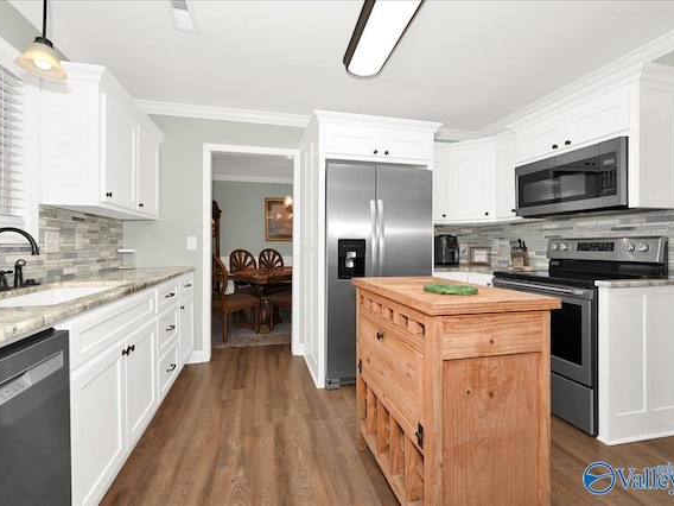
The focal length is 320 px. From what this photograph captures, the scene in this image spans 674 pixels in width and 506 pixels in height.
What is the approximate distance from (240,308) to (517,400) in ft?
10.4

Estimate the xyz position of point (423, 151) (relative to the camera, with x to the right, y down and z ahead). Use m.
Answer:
(0.75, -0.90, 2.90)

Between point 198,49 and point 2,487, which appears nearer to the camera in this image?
point 2,487

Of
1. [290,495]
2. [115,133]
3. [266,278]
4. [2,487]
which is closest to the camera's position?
[2,487]

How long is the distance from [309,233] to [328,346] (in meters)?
1.07

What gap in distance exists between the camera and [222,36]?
6.79 ft

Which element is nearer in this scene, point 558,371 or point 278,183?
point 558,371

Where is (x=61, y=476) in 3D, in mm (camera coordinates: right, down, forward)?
(-893, 722, 1018)

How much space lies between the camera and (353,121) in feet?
8.84

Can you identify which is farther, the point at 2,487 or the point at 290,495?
the point at 290,495

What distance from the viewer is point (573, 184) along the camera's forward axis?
7.78 feet

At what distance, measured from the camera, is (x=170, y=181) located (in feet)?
10.2

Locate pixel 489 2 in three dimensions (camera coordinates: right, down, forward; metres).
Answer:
(0.84, -1.38, 1.82)

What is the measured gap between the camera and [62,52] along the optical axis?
2.14m

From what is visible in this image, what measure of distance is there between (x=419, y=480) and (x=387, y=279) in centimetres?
91

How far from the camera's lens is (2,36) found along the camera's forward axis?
167 centimetres

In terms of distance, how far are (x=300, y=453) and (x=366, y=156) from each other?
2.19m

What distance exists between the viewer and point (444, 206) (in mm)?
3531

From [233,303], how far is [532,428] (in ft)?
10.6

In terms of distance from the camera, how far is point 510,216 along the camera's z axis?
3.16 metres

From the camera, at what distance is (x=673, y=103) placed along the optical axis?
2102 millimetres

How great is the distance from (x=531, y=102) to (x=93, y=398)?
3.92m

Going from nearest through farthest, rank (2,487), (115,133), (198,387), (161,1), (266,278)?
(2,487) → (161,1) → (115,133) → (198,387) → (266,278)
